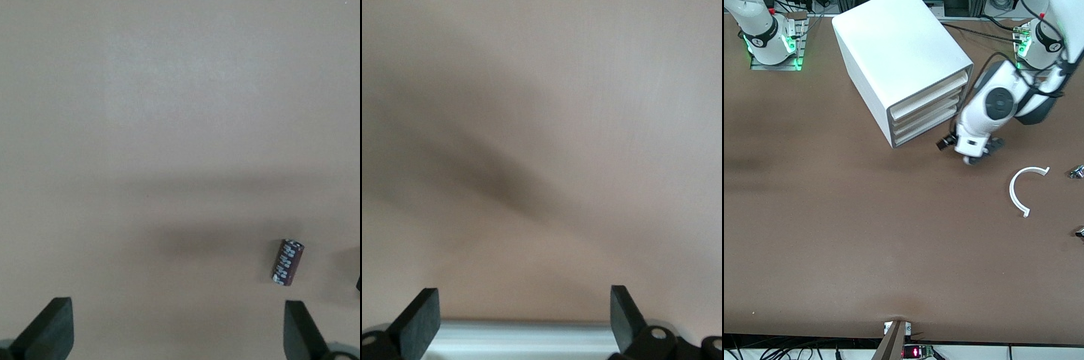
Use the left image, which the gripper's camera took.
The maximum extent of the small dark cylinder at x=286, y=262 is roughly 6.6 cm.
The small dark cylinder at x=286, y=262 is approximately 3.1 cm in width.
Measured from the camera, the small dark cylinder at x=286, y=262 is 51.2 cm away.
